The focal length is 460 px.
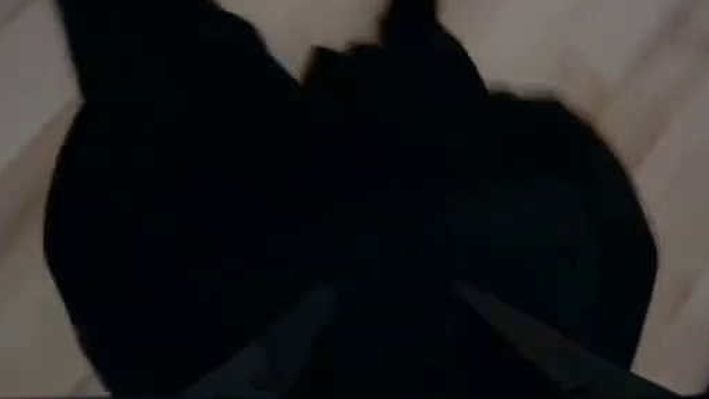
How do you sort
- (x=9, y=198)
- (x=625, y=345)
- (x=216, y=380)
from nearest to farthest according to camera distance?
(x=216, y=380), (x=9, y=198), (x=625, y=345)

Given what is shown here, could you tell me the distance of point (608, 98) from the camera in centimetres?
30.2

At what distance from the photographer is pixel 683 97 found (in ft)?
1.040

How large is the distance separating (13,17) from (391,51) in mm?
189

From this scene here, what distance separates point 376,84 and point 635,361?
0.840 feet

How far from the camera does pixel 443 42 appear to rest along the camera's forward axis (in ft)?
0.898

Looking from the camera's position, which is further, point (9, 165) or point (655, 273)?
point (655, 273)

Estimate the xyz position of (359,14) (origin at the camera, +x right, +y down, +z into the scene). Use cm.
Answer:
(0.3, -10.4, 26.2)

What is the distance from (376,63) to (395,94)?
0.81 inches

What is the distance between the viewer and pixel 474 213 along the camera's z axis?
0.267m

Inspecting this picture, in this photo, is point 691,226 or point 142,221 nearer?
point 142,221

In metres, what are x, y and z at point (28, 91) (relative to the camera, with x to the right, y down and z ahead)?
(-0.157, -0.052, 0.221)

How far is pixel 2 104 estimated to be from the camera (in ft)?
0.715

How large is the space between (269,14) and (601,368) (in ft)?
0.781

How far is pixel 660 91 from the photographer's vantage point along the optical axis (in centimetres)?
31.2

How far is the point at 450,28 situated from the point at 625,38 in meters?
0.129

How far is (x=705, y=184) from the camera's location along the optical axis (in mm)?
320

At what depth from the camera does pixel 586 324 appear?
28.1 centimetres

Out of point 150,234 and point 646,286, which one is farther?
point 646,286

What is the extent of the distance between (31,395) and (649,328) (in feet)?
1.222

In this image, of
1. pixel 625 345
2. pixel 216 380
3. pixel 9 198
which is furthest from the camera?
pixel 625 345

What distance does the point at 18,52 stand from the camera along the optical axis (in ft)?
0.724

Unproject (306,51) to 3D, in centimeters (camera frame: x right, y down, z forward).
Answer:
(-2.6, -8.1, 25.4)
